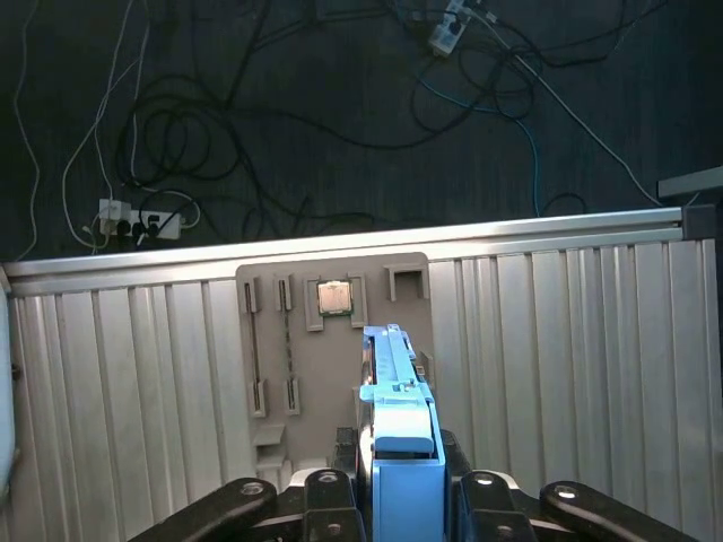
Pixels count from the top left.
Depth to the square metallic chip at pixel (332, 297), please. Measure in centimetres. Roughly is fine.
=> Depth: 47 cm.
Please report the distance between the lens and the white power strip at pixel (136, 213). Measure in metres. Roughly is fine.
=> Close to 1.29 m.
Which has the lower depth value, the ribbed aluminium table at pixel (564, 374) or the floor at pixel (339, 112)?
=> the ribbed aluminium table
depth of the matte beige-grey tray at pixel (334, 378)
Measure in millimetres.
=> That's 485 mm.
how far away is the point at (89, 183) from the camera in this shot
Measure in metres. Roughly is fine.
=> 1.29 m, roughly.
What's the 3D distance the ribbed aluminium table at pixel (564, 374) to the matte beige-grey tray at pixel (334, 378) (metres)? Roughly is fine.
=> Close to 0.26 m.
